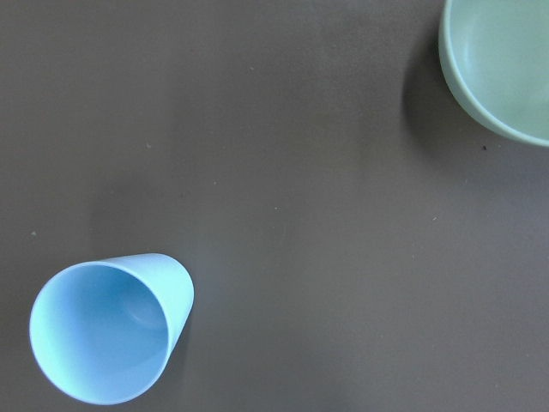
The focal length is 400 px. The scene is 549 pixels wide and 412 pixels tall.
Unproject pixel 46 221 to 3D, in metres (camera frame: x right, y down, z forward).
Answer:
(-0.169, 0.013, 0.293)

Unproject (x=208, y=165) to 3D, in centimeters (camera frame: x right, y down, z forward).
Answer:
(-4.8, -2.8, 28.3)

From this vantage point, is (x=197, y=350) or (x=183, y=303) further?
(x=197, y=350)

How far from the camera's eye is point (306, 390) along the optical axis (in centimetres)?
28.5

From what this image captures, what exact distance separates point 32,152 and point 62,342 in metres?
0.145

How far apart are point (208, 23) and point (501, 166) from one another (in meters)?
0.225

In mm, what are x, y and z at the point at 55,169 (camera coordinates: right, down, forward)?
(-162, -26, 291)

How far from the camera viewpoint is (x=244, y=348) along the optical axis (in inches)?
11.30

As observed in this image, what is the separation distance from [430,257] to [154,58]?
0.240 m

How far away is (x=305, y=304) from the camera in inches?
11.13

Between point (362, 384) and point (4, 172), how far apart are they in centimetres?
30.4

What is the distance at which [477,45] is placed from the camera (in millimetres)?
260

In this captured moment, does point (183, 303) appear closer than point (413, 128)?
Yes

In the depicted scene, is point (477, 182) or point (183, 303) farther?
point (477, 182)

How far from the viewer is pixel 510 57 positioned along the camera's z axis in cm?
26.1

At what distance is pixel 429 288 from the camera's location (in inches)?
10.90

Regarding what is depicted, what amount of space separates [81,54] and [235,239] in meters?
0.174

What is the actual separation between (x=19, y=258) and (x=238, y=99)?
7.94 inches

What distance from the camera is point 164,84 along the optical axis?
0.283 meters

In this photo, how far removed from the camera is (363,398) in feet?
0.927

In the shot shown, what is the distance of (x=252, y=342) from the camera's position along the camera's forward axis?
0.940ft
